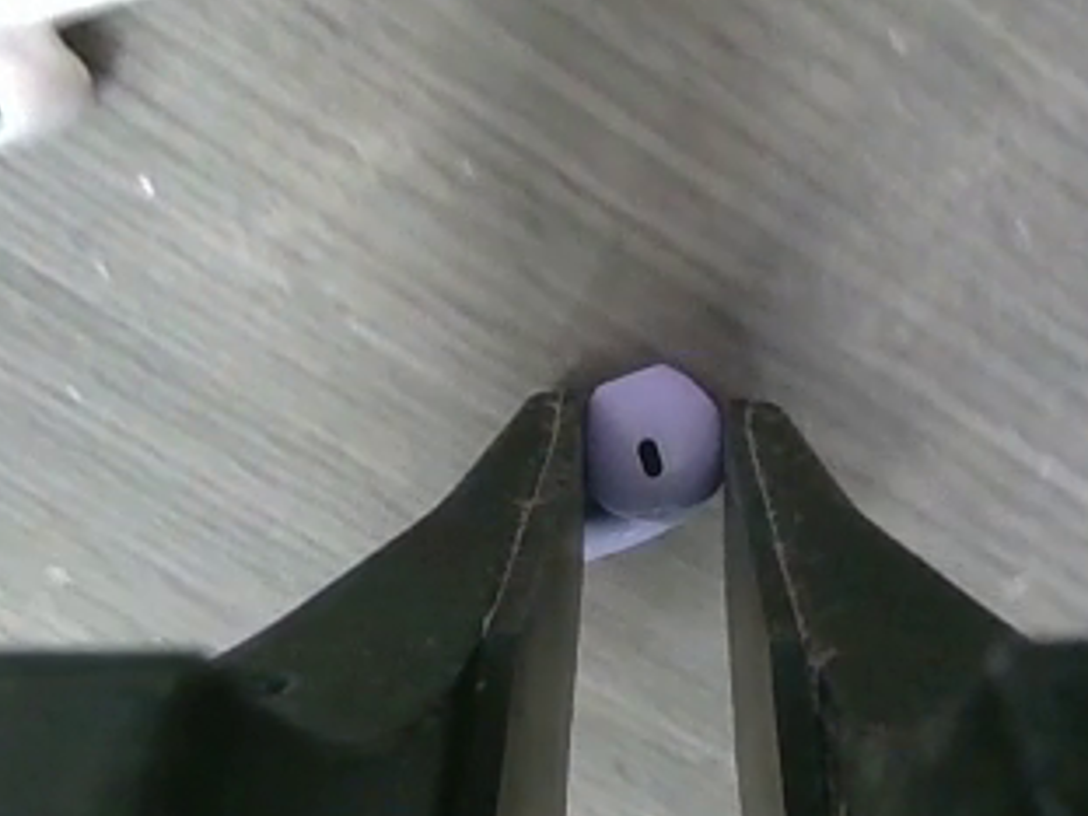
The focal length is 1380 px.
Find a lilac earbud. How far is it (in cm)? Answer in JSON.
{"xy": [648, 422], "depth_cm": 14.0}
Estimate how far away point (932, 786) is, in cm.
4.0
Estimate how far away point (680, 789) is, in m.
0.170
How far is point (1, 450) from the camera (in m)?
0.151
